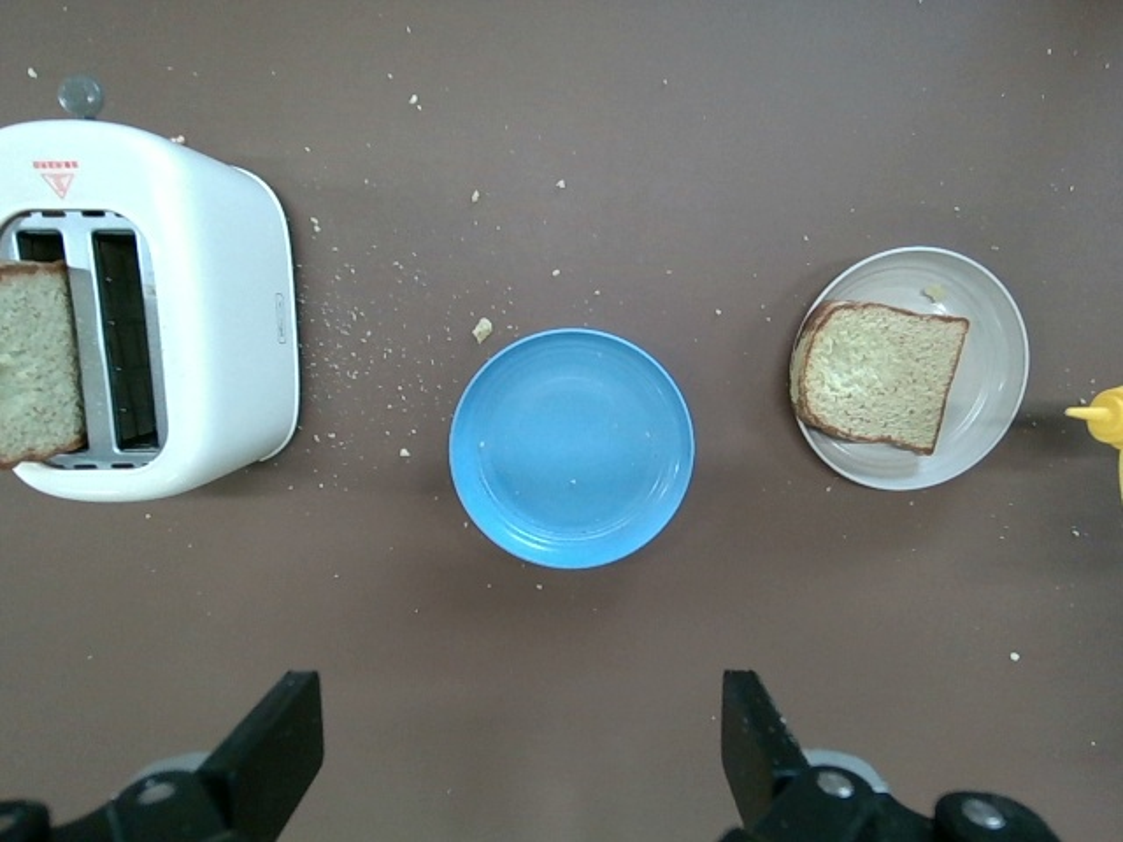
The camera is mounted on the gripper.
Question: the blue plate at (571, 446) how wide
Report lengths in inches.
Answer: I'd put it at 7.8 inches.

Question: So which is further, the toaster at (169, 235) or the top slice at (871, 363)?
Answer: My answer is the top slice.

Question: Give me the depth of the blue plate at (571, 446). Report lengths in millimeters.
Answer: I'd estimate 568 millimeters.

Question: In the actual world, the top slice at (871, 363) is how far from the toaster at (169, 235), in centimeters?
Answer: That's roughly 49.2 centimeters.

